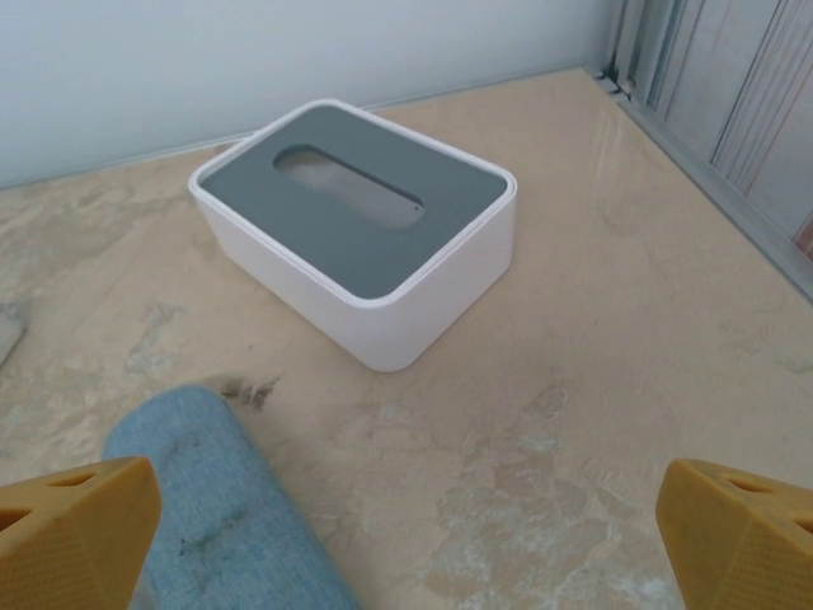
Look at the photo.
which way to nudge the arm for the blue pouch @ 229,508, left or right left
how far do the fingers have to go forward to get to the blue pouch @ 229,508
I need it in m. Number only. 0.073
